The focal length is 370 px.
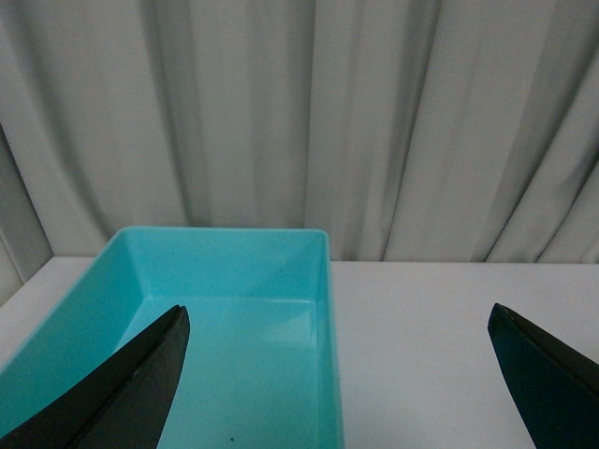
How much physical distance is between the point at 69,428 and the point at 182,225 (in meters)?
0.469

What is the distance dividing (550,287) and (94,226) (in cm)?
63.9

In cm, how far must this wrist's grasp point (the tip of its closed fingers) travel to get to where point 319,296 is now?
34.6

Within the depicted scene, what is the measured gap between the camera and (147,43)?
14.84 inches

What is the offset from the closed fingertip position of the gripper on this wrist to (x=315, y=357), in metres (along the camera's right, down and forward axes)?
(0.009, 0.117, 0.301)

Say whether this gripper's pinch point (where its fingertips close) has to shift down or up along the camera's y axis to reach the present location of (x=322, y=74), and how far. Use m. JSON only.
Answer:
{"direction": "up", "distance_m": 0.188}

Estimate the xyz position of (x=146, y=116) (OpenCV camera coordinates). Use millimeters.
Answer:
(-171, -127, 415)

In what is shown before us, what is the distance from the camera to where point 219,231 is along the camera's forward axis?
42.8cm

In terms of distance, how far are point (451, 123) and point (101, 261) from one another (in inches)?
16.29

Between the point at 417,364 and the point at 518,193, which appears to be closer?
the point at 417,364

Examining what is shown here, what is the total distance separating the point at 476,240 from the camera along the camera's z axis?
0.529 m

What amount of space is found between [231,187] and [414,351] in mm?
295

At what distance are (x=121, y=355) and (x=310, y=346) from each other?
0.357 metres

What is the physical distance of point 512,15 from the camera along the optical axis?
14.07 inches

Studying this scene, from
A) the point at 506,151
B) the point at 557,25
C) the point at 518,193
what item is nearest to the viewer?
the point at 557,25

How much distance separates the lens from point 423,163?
0.454 meters

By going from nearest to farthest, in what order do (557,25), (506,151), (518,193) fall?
(557,25)
(506,151)
(518,193)

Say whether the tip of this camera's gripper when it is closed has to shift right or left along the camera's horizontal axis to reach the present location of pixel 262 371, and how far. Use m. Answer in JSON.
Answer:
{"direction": "left", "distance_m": 0.047}

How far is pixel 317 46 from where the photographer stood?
38.3 cm

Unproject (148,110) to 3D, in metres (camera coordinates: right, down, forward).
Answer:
(-0.167, -0.132, 0.412)

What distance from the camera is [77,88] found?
0.415 m

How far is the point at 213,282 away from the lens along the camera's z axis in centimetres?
46.5

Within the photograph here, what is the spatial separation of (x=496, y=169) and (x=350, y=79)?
0.212m

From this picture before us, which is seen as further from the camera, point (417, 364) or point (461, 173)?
point (461, 173)

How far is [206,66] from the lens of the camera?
1.298ft

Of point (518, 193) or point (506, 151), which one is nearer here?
point (506, 151)

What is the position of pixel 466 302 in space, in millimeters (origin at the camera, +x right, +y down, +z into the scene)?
(218, 95, 485)
